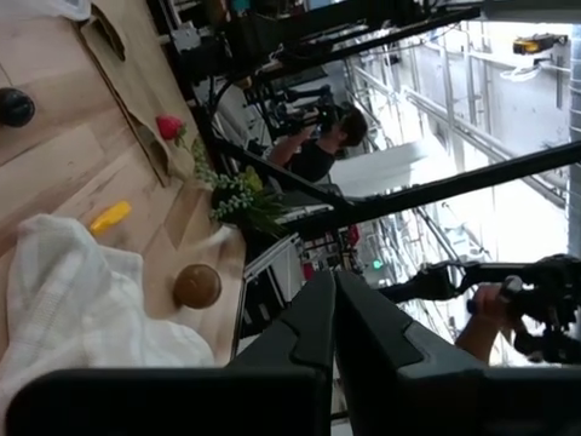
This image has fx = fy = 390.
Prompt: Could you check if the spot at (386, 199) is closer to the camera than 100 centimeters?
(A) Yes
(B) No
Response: A

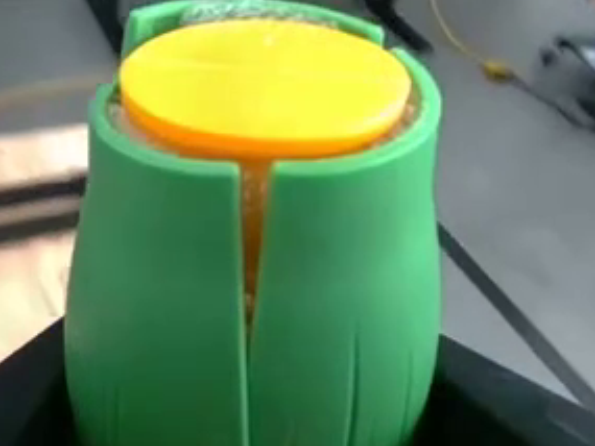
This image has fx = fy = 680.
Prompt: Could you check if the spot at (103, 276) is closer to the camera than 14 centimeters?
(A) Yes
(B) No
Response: A

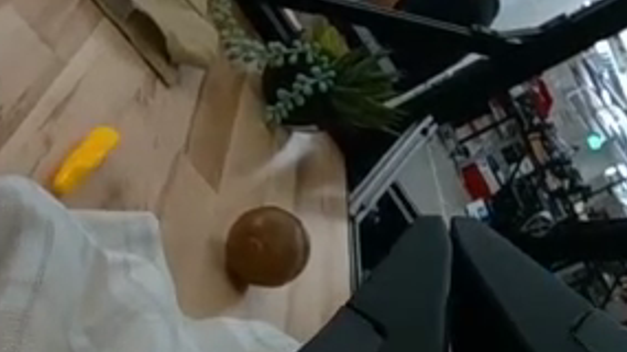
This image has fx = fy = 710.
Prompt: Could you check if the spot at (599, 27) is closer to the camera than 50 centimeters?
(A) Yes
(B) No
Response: B

